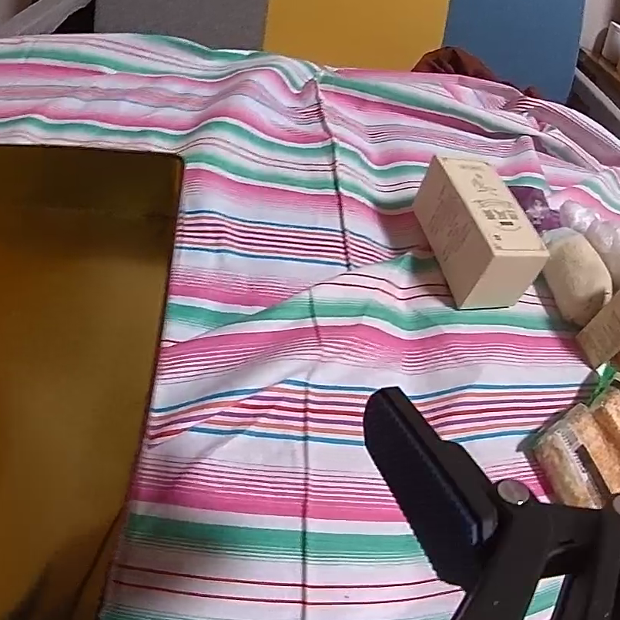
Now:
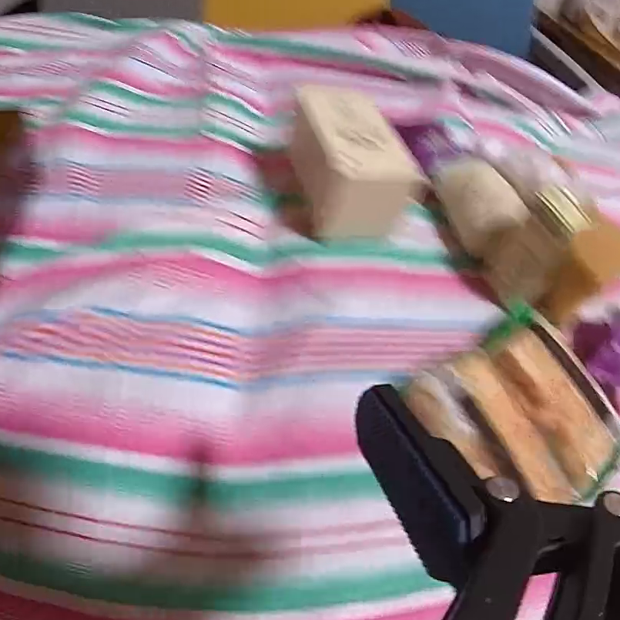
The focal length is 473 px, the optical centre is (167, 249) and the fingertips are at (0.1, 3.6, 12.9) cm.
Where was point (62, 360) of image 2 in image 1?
[247, 432]
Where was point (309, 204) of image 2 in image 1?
[438, 267]
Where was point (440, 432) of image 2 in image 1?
[564, 479]
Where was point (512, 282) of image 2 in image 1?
[601, 344]
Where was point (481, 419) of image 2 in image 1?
[590, 467]
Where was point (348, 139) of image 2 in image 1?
[485, 213]
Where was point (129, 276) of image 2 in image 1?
[306, 346]
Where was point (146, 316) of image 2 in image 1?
[324, 386]
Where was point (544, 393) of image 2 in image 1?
out of view
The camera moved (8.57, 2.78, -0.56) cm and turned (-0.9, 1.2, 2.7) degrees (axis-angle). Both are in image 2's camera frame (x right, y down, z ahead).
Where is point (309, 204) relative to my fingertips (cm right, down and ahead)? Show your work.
Match in image 1: (438, 267)
Lens distortion: too large to triangulate
Estimated depth ≈ 27.6 cm
Right of the camera ≈ 8.6 cm
Down from the camera ≈ -2.7 cm
From the fingertips = (right, down, depth) - fingertips = (8.6, -2.7, 27.6) - (0.1, 3.6, 12.9) = (8.5, -6.3, 14.7) cm
Would the fingertips close on that exact spot? no
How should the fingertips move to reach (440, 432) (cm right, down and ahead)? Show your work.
Match in image 1: (564, 479)
Lens distortion: too large to triangulate
Estimated depth ≈ 15.9 cm
Right of the camera ≈ 11.2 cm
Down from the camera ≈ 7.4 cm
From the fingertips = (right, down, depth) - fingertips = (11.2, 7.4, 15.9) - (0.1, 3.6, 12.9) = (11.1, 3.8, 3.0) cm
Would the fingertips close on that exact spot? no
